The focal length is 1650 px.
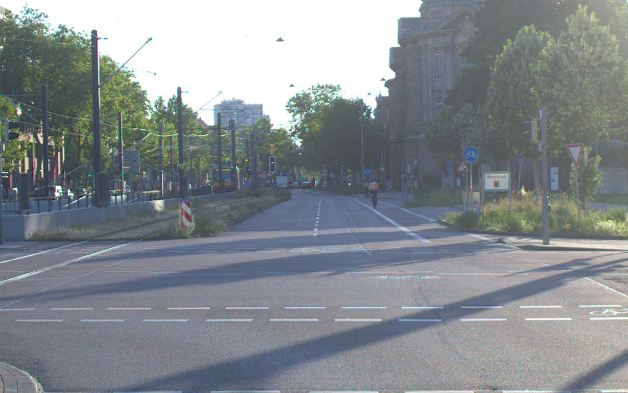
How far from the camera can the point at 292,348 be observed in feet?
50.1

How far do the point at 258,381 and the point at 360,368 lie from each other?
3.77 feet

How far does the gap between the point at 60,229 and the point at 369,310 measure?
27480 millimetres

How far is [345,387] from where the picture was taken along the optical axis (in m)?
12.3

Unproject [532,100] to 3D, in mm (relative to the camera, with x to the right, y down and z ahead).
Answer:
(9209, -3997, 69203)

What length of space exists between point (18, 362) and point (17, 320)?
4270mm

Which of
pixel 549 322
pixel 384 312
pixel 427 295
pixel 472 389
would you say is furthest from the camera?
pixel 427 295

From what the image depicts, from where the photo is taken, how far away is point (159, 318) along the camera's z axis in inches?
735

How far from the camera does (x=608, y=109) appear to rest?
55248 mm

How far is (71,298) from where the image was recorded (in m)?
21.6

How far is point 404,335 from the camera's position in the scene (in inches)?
651

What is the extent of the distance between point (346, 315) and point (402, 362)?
204 inches

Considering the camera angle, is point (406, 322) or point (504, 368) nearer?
point (504, 368)

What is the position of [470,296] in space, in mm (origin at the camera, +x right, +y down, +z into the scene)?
(2104, 1327, 22090)

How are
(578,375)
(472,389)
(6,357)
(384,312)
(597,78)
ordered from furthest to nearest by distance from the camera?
1. (597,78)
2. (384,312)
3. (6,357)
4. (578,375)
5. (472,389)

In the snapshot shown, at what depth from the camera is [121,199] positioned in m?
61.7

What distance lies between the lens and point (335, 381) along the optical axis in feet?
41.6

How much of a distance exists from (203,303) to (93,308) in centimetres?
153

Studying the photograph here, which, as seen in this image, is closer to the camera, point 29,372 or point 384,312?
point 29,372

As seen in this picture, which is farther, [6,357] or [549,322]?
[549,322]

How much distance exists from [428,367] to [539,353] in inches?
57.0

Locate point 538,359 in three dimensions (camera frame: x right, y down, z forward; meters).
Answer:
(1.96, 1.41, 14.32)

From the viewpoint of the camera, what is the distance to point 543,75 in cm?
6866
